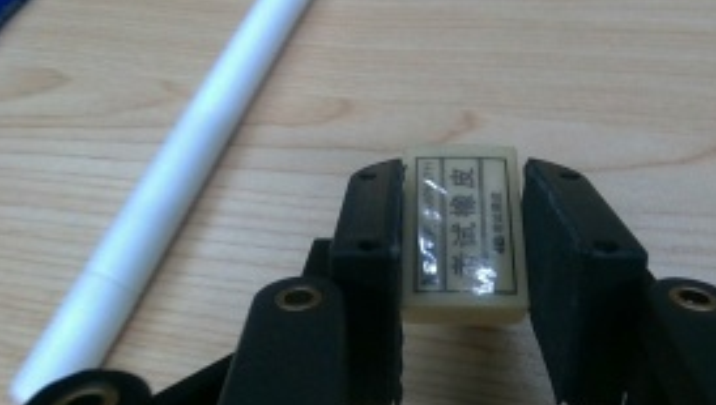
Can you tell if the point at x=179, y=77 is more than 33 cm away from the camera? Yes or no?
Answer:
No
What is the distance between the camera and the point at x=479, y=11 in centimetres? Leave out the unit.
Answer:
16.5
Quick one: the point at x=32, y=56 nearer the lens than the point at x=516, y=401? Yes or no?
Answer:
No
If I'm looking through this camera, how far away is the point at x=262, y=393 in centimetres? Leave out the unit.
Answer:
5.7
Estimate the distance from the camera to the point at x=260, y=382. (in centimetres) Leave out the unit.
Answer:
5.9
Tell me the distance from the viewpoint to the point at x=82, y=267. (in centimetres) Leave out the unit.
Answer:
13.9
